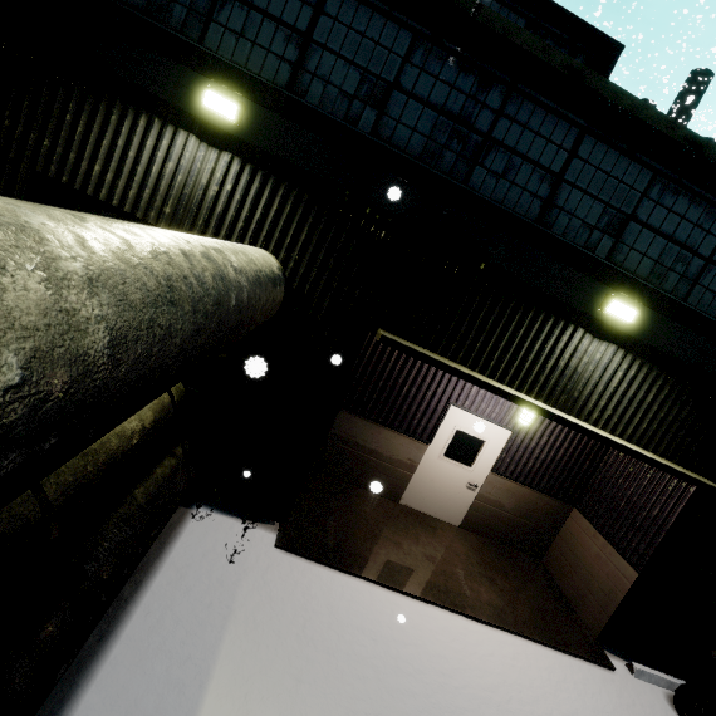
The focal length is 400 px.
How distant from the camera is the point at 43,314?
1132 mm

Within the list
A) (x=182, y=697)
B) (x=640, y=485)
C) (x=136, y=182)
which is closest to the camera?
(x=182, y=697)

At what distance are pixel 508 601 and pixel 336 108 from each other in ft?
27.8

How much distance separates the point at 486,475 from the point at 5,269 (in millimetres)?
8947

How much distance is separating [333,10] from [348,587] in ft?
25.8

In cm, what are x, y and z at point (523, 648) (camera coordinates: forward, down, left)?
(636, 456, -260)

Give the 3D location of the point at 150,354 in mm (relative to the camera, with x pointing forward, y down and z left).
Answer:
(1704, -14, 866)

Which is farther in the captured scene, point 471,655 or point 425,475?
point 425,475

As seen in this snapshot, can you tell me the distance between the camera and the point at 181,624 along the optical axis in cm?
442

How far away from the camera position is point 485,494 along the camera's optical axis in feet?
28.8

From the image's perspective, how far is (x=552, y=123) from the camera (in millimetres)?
5431

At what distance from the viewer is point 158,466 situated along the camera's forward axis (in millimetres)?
5143

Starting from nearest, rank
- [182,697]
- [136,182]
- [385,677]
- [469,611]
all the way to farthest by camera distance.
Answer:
[182,697]
[385,677]
[136,182]
[469,611]

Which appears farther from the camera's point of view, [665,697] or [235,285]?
[665,697]

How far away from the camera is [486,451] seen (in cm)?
859

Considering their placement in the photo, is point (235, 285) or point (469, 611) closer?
point (235, 285)

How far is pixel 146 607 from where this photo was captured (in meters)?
4.43

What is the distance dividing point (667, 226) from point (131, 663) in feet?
27.8

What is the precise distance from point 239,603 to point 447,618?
328 cm

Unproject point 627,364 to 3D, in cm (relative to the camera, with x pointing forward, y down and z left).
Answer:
(611, 10, -417)

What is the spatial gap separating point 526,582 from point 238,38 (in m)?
10.3

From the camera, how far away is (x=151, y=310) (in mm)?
1713

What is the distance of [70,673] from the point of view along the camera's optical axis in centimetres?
362
